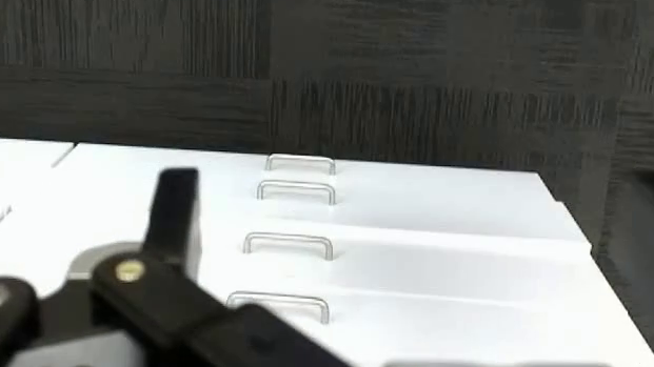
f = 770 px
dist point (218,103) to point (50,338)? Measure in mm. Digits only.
1360
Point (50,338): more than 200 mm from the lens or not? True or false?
False
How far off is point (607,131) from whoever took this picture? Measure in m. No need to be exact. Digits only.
1.44
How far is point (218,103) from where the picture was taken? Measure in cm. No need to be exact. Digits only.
145
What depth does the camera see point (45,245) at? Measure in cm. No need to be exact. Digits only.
97
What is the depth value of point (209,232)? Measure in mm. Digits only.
1034
